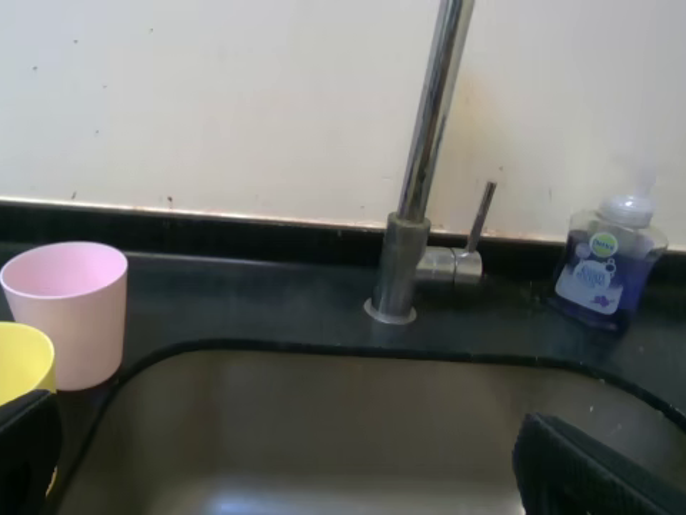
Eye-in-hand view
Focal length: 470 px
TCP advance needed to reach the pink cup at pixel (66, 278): 8.6 inches
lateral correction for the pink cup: left
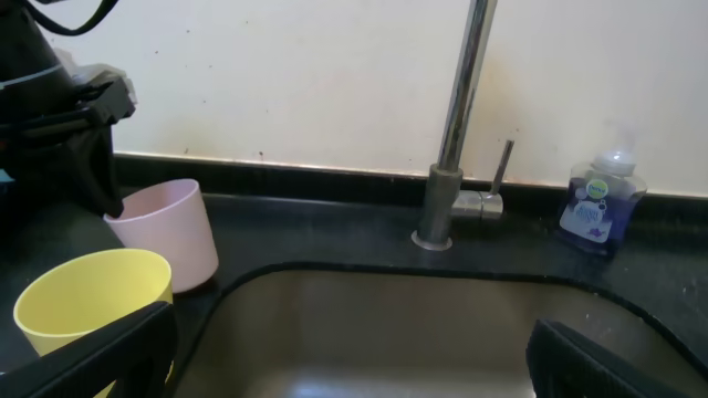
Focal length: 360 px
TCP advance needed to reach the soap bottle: 12.4 inches
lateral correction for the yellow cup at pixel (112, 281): left
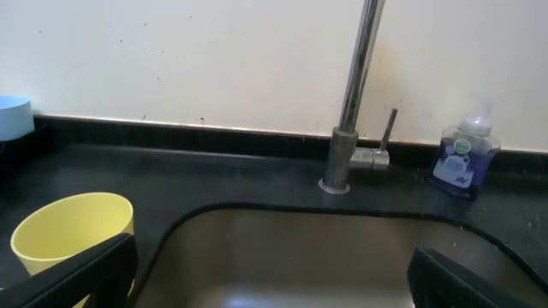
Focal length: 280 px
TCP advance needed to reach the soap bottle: 12.3 inches
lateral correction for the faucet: right
